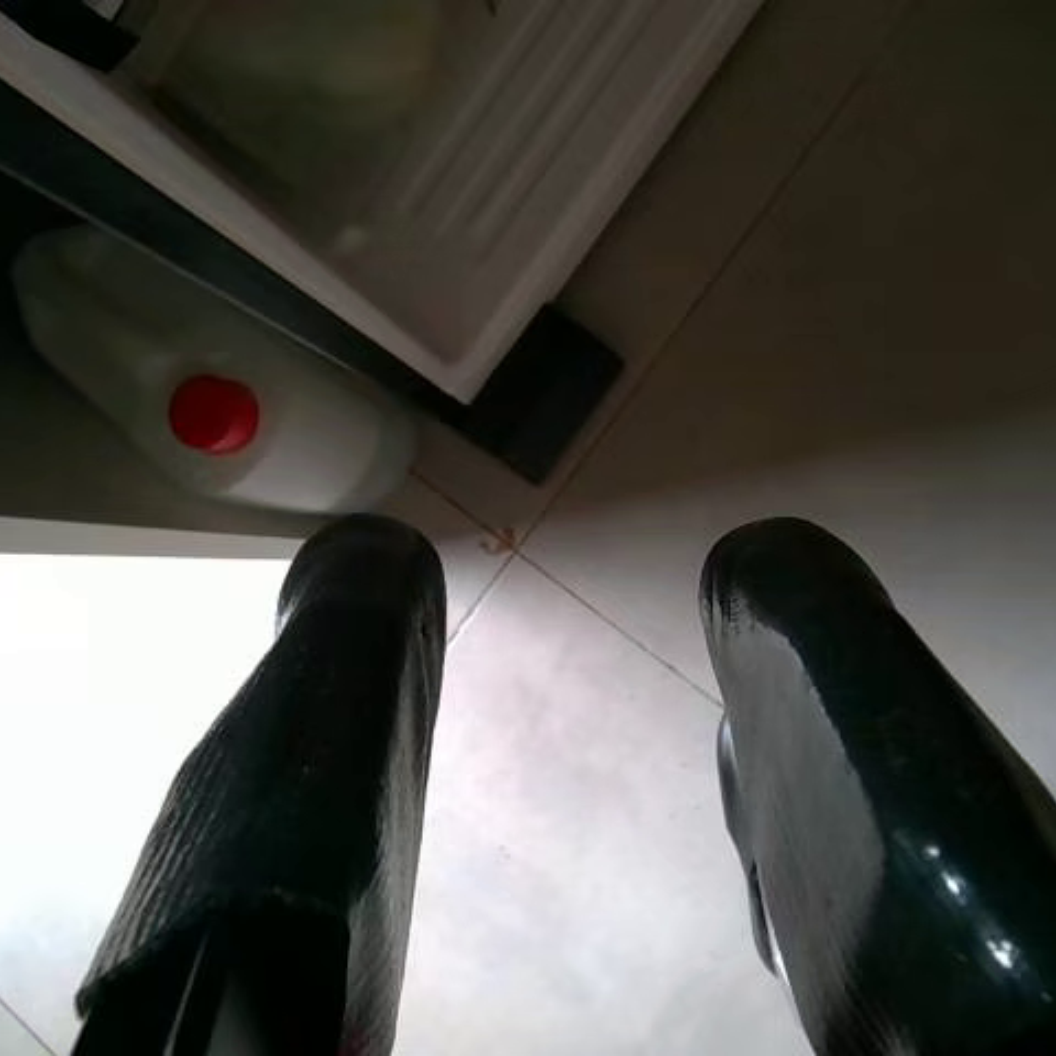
Prompt: Tell me if the red cap @ (214,408) would slide into a 2 cm opening without touching the sides. True or false?
Response: false

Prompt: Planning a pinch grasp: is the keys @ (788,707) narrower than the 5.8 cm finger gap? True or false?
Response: I can't find the keys in this picture.

